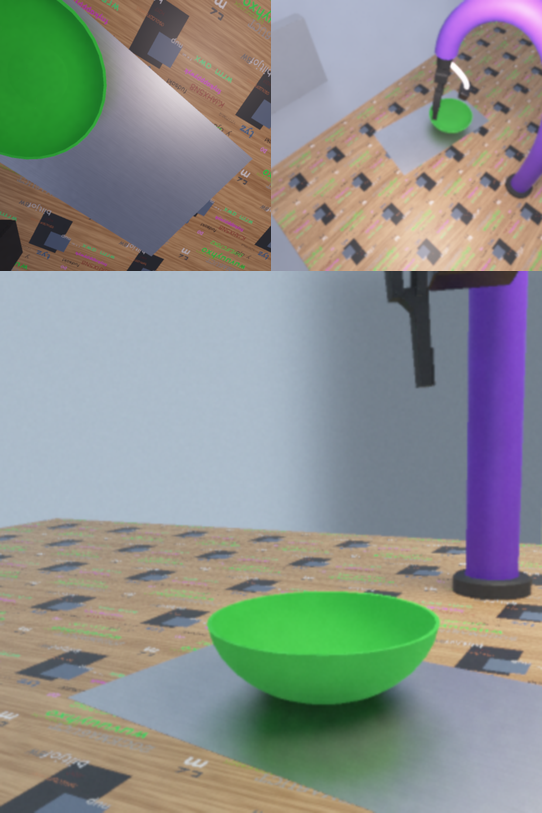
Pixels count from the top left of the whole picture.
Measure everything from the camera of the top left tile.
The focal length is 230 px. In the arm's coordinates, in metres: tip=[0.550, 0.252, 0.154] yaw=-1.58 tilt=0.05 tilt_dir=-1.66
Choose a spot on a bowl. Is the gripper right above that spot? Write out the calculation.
Bowl: at (31, 77)
Where the gripper would land: (140, 111)
Offset right in the picture ~ -0.131 m
Offset up in the picture ~ 0.045 m
Picture right, in the arm's axes = (cos(yaw), sin(yaw)) = (cos(-1.58), sin(-1.58)) = (-0.009, -1.000)
Picture up, in the arm's axes = (-sin(yaw), cos(yaw)) = (1.000, -0.009)
Move = offset right * picture right + offset up * picture up = -0.131 * (-0.009, -1.000) + 0.045 * (1.000, -0.009) = (0.046, 0.131) m
New position = tip + move = (0.550, 0.252) + (0.046, 0.131) = (0.596, 0.383) m
Distance to move = sqrt(0.046**2 + 0.131**2) = 0.139 m
Lined up (within 0.02 m)? 0.139 >= 0.02, so no
